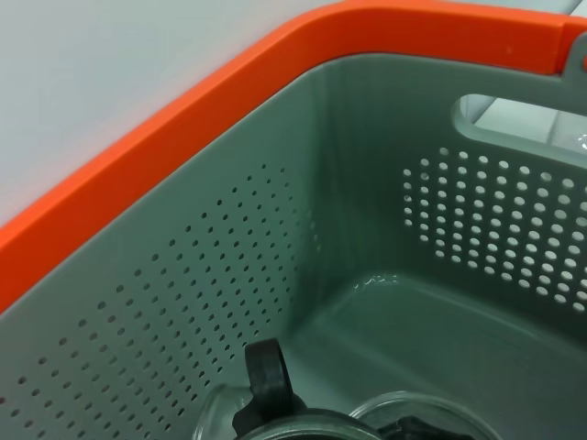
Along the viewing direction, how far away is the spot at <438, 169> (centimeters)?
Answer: Depth: 29.8 centimeters.
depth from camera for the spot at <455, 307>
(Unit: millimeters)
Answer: I'd estimate 358 millimeters.
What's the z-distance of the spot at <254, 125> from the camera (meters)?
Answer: Depth: 0.261 meters.
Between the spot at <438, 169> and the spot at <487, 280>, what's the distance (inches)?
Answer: approx 3.3 inches
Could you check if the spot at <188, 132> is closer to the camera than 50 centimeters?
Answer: Yes.
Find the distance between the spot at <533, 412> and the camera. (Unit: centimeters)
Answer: The spot at <533, 412> sits about 30.8 centimeters away.
